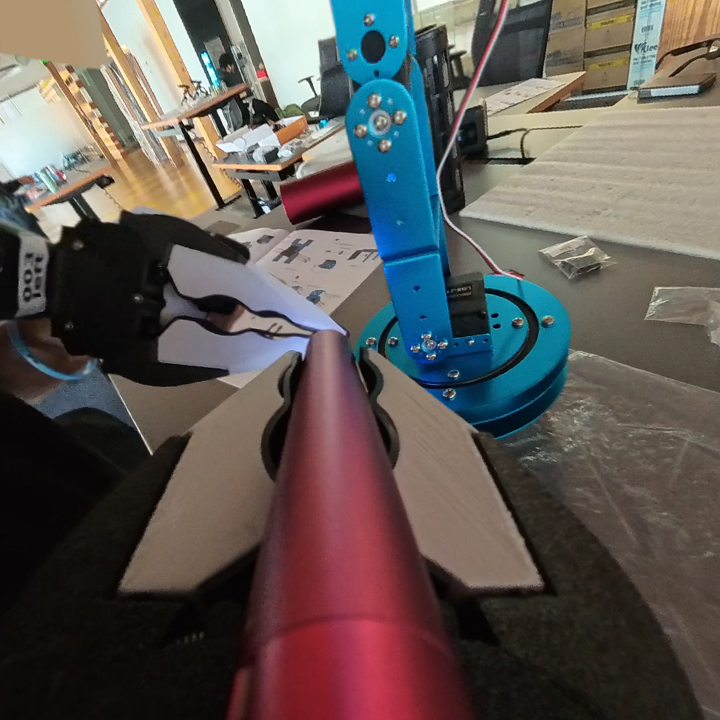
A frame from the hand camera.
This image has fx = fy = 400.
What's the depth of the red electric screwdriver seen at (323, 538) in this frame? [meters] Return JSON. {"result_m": 0.052}
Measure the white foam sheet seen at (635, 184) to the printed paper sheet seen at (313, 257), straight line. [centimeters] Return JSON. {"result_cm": 36.1}
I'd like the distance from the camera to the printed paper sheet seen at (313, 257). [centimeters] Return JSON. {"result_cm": 55.5}
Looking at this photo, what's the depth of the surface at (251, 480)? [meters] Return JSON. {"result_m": 0.079}
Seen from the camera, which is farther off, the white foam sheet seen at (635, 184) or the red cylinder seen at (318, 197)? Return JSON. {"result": "red cylinder"}
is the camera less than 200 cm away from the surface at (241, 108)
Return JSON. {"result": false}
